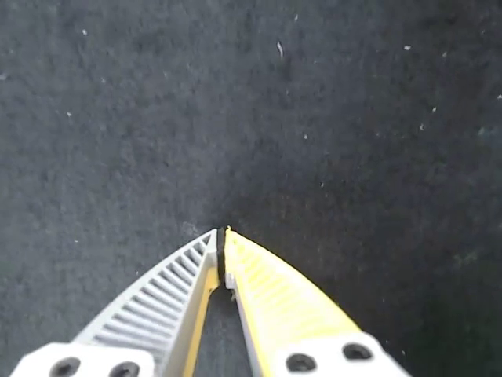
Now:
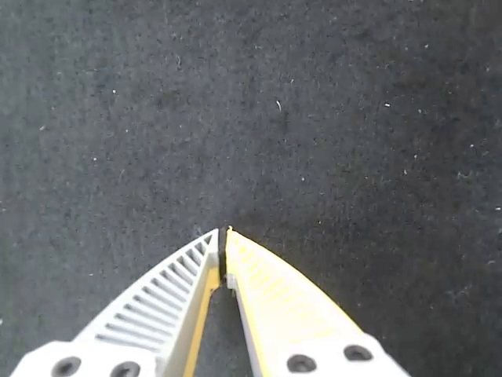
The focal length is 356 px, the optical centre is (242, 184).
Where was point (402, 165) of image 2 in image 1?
[419, 118]
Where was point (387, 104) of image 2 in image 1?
[407, 46]
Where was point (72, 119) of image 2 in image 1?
[37, 67]
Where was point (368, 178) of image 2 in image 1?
[379, 135]
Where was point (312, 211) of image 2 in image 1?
[315, 172]
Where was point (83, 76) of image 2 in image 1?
[45, 11]
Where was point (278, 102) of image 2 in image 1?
[279, 44]
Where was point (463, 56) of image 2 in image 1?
out of view
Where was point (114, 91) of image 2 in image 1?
[84, 31]
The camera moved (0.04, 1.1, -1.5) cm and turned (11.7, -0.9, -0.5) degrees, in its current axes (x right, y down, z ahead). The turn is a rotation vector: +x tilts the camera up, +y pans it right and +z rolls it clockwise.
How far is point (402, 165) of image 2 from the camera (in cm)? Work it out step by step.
Same point in image 1: (419, 118)
Lens distortion: small
Corrected for the turn = (419, 118) rotated by (-11.7, 0.9, 0.5) degrees = (423, 193)
Shift in y = 193 − 165 = 28 px
Pixels from centre = 193 − 184 = 9 px
Depth = (focal length × move down − pixels from centre × move ahead) ÷ shift = (356 × 1.1 − 9 × (-1.5)) ÷ 28 = (391.6 − (-13.5)) ÷ 28 = 405.1 ÷ 28 = 14.5 cm
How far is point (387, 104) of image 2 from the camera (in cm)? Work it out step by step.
Same point in image 1: (407, 46)
Lens distortion: small
Corrected for the turn = (407, 46) rotated by (-11.7, 0.9, 0.5) degrees = (405, 125)
Shift in y = 125 − 104 = 21 px
Pixels from centre = 125 − 184 = -59 px
Depth = (focal length × move down − pixels from centre × move ahead) ÷ shift = (356 × 1.1 − (-59) × (-1.5)) ÷ 21 = (391.6 − 88.5) ÷ 21 = 303.1 ÷ 21 = 14.4 cm
